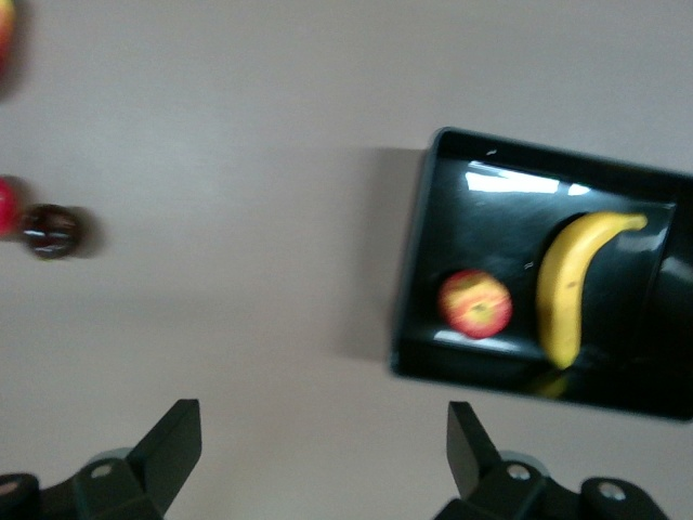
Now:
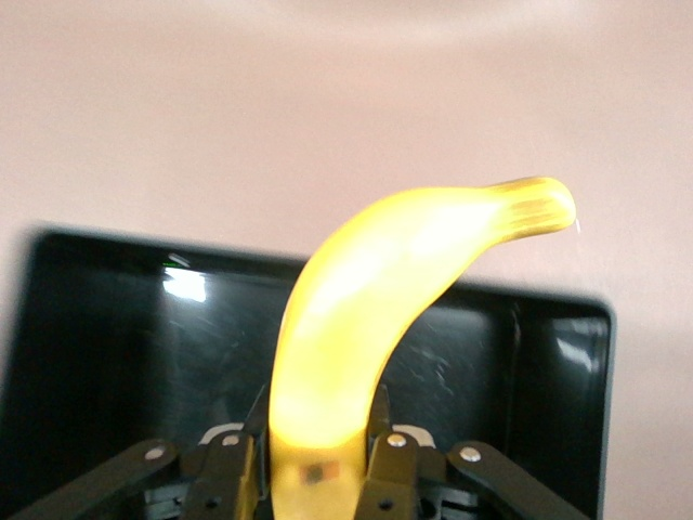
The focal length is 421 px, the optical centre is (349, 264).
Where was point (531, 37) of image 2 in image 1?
out of view
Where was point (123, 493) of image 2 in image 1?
on the gripper
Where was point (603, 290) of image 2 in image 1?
out of view
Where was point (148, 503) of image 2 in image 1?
on the gripper
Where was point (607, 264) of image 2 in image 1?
out of view
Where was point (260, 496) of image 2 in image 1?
on the gripper
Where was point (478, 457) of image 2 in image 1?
on the gripper
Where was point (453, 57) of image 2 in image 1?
out of view
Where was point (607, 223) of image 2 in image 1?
out of view
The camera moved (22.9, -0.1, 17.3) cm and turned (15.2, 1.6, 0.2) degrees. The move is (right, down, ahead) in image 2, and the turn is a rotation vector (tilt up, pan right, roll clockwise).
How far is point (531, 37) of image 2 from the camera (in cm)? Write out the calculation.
In image 1: out of view, so can't triangulate
Depth ≈ 34.9 cm
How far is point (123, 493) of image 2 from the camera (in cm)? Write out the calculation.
In image 1: it moves with the camera, so can't triangulate
Depth ≈ 9.7 cm
